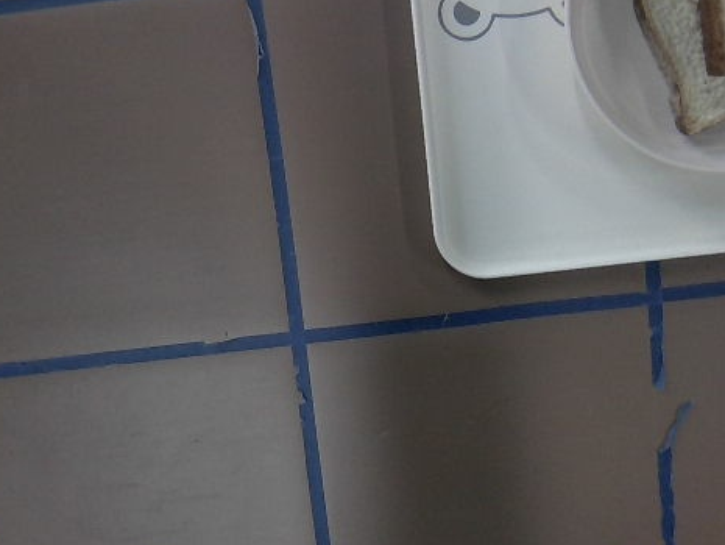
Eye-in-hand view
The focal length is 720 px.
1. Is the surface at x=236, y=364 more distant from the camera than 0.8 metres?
No
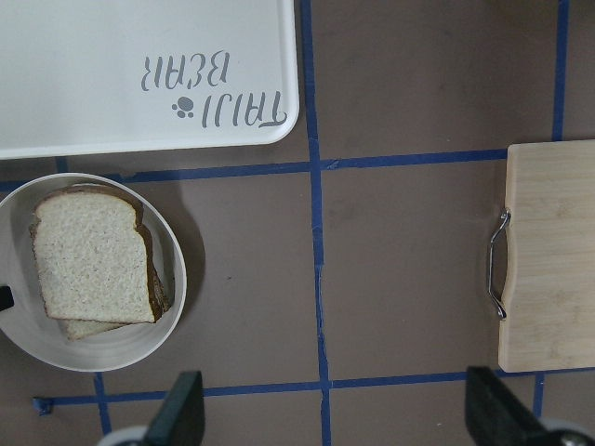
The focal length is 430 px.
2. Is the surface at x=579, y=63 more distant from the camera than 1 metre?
No
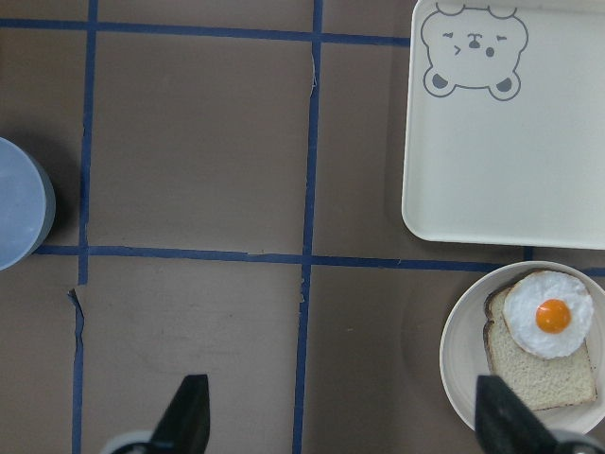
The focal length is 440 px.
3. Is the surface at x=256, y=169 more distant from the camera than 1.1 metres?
No
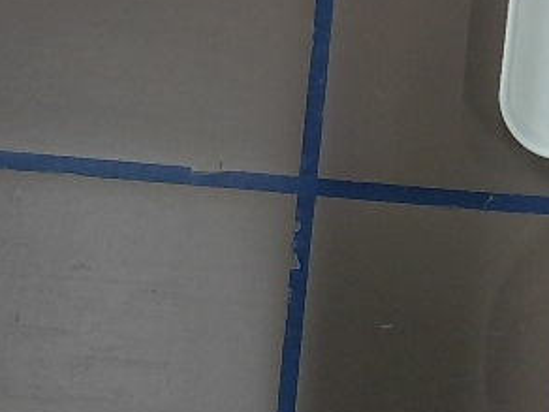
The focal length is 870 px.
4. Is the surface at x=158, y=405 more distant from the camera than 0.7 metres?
No
